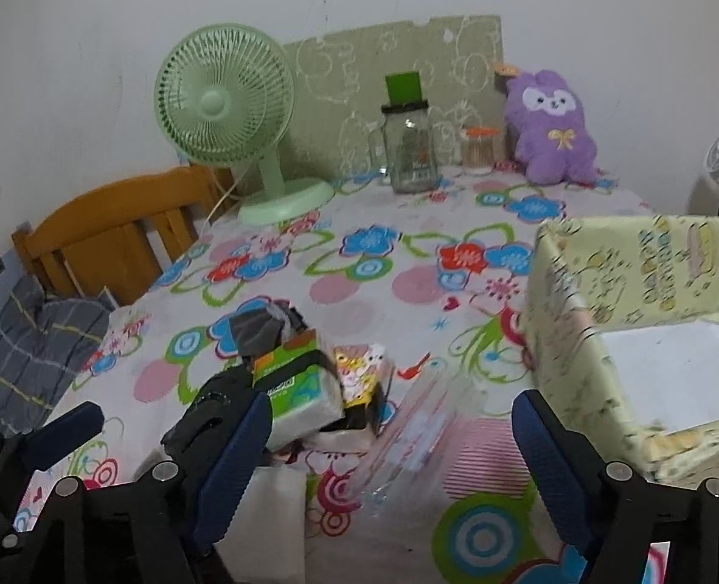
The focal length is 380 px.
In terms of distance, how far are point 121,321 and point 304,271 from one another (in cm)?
25.6

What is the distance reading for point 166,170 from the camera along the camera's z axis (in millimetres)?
736

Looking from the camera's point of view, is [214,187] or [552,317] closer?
[552,317]

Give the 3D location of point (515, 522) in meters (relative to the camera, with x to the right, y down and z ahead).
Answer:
(0.077, 0.117, 0.151)

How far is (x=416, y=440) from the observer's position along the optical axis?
0.191 m

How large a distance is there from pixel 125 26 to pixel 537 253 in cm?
91.0

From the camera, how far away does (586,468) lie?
0.223 feet

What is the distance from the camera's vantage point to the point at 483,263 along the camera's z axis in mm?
356

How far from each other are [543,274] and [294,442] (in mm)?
177

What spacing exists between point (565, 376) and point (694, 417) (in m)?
0.122

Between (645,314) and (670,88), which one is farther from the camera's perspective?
(670,88)

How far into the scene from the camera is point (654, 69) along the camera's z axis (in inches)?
17.78

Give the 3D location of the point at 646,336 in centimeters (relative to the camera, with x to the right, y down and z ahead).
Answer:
(20.3, 3.2, 20.8)

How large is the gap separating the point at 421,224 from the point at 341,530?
366 mm

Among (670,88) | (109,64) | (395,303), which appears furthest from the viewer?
(109,64)

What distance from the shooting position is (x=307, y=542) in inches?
6.59

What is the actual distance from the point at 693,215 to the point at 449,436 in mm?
844

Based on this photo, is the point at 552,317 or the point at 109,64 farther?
the point at 109,64

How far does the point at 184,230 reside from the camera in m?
0.782

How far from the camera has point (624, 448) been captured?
0.084m

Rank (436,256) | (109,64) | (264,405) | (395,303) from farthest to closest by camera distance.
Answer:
(109,64) → (436,256) → (395,303) → (264,405)

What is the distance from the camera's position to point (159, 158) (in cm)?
72.2

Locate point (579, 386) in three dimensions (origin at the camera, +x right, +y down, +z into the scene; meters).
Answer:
(0.083, 0.036, 0.121)
